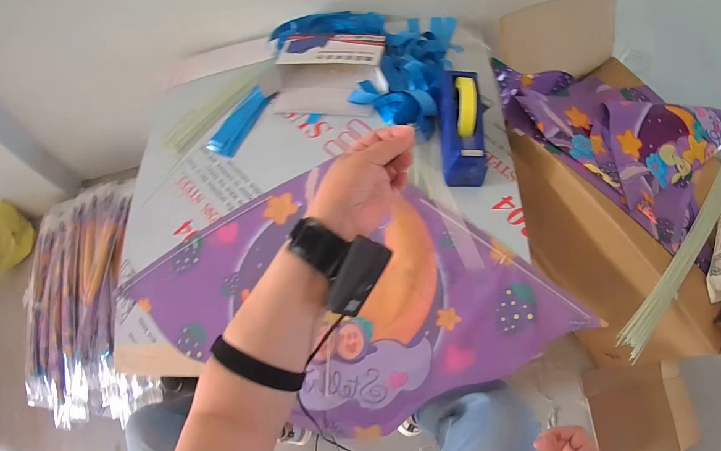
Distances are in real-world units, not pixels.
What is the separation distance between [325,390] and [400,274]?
0.707ft

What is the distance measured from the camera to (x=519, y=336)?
542mm

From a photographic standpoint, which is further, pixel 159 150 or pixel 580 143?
pixel 159 150

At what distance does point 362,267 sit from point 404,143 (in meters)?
0.133

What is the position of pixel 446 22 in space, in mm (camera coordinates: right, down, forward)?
(179, -498, 808)

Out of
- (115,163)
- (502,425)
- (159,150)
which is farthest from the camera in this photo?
(115,163)

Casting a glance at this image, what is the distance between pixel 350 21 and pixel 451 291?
64.8cm

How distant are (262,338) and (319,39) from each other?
63.6 cm

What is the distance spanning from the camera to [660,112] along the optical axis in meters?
0.599

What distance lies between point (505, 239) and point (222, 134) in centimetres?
59.4

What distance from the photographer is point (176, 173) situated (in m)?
0.729

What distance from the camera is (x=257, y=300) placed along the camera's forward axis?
1.078 ft

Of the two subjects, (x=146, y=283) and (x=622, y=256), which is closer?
(x=622, y=256)

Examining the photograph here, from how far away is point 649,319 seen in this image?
0.462 m

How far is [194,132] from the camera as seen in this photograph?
761 millimetres

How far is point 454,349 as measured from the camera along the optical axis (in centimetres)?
54.8

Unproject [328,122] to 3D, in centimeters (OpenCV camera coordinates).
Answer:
(-6.7, -20.2, 73.0)

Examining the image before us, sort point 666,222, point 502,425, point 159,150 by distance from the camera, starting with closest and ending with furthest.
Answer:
point 502,425, point 666,222, point 159,150

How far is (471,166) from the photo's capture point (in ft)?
1.947

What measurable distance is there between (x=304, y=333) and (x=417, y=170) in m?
0.413

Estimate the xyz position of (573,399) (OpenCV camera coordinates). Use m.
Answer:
(0.581, 0.471, 0.847)

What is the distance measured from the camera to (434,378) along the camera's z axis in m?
0.535
